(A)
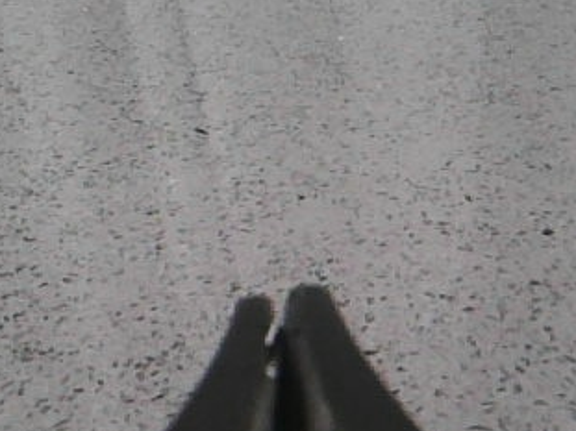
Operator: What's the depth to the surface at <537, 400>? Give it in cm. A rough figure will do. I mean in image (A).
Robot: 22
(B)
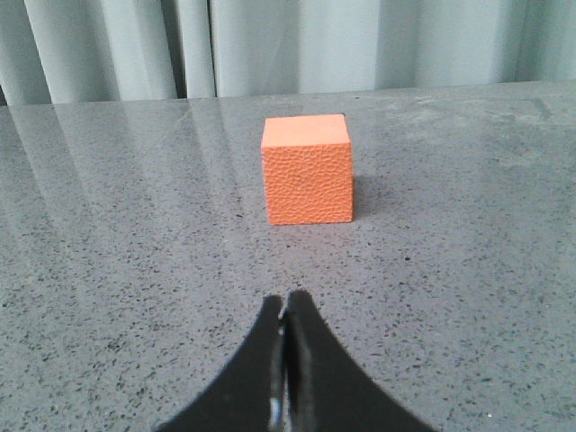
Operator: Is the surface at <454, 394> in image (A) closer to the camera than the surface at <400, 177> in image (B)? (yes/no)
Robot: yes
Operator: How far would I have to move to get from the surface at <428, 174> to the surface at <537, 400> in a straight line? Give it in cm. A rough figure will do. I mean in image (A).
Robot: 10
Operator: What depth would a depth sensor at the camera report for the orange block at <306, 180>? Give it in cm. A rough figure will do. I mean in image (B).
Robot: 30
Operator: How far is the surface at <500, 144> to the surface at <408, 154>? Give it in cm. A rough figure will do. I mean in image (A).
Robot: 3
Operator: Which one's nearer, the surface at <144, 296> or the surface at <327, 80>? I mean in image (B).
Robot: surface at <144, 296>
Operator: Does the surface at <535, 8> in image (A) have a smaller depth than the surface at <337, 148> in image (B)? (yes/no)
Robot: no
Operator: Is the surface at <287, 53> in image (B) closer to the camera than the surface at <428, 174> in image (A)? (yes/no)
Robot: no
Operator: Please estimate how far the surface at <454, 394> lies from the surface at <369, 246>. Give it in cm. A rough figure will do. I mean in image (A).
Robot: 6
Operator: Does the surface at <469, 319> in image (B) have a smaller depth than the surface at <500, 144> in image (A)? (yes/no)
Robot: yes
